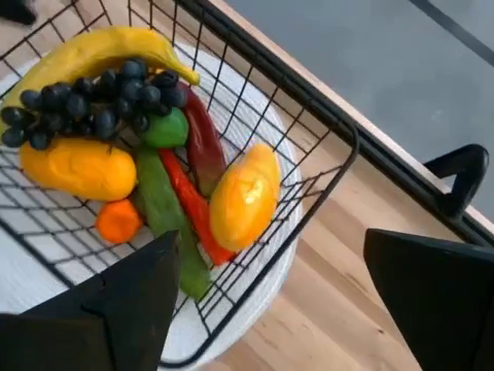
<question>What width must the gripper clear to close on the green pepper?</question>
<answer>3.2 cm.</answer>
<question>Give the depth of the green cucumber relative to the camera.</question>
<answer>31.5 cm.</answer>
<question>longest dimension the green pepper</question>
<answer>4.6 cm.</answer>
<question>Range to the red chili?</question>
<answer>33.3 cm.</answer>
